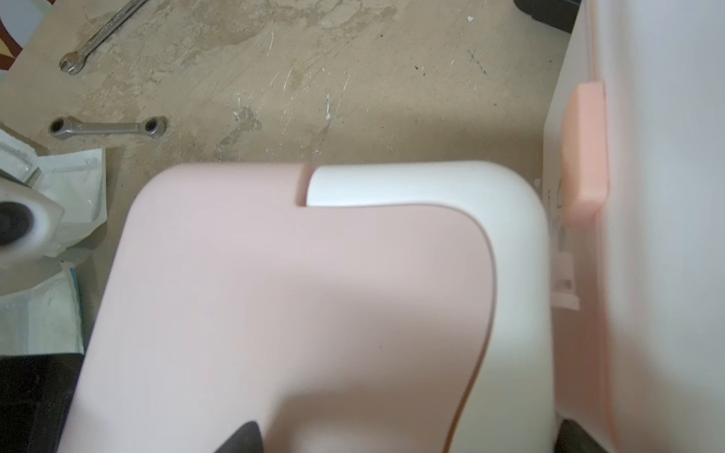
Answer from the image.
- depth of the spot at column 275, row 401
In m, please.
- 0.104 m
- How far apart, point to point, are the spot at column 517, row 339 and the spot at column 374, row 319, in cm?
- 4.1 cm
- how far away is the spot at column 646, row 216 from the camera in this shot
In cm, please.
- 9.1 cm
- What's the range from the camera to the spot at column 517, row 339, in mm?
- 88 mm
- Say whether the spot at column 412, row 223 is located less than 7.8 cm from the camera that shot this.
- no
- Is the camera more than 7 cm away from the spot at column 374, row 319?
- yes
